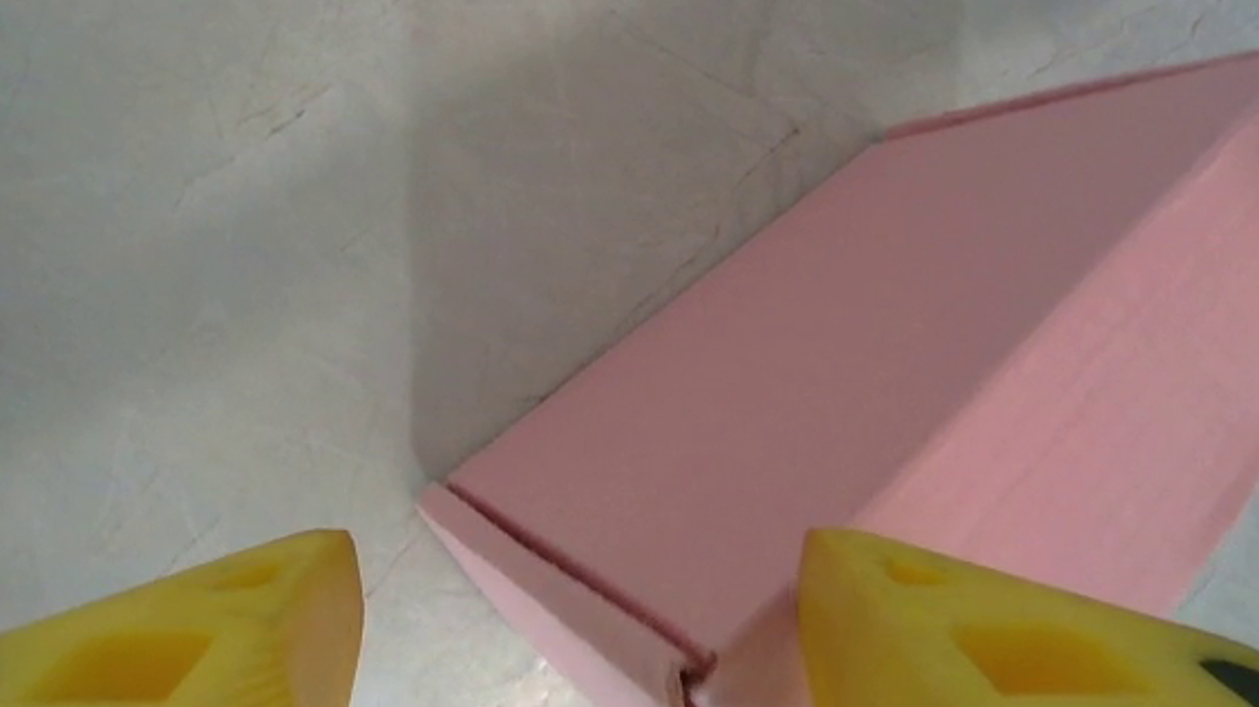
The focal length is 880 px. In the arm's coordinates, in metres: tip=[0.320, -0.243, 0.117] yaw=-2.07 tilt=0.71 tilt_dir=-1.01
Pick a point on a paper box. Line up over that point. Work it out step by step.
Paper box: pixel (1009, 350)
Going straight down, the gripper lands at: (390, 484)
Offset right in the image ≈ 0.060 m
Offset up in the image ≈ 0.024 m
Image right, in the arm's axes = (cos(yaw), sin(yaw)) = (cos(-2.07), sin(-2.07)) = (-0.479, -0.878)
Image up, in the arm's axes = (-sin(yaw), cos(yaw)) = (0.878, -0.479)
Move = offset right · image right + offset up · image up = 0.060 · (-0.479, -0.878) + 0.024 · (0.878, -0.479) = (-0.008, -0.064) m
Goal = tip + move = (0.320, -0.243) + (-0.008, -0.064) = (0.312, -0.307) m
Length of the move = √((-0.008)² + (-0.064)²) = 0.064 m
Lined up before the move (within 0.02 m)? 0.064 ≥ 0.02, so no
